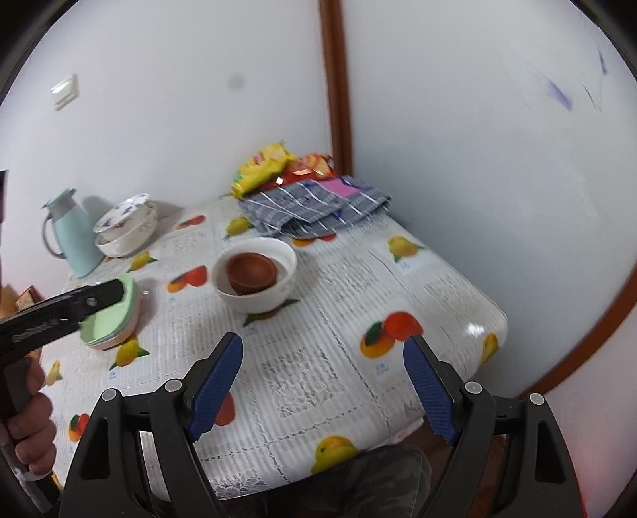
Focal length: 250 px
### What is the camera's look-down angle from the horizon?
40°.

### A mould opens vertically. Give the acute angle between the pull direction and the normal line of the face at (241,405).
0°.

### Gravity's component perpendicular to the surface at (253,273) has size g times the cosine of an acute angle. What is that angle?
20°.

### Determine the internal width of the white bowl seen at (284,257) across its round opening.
4.5 inches.

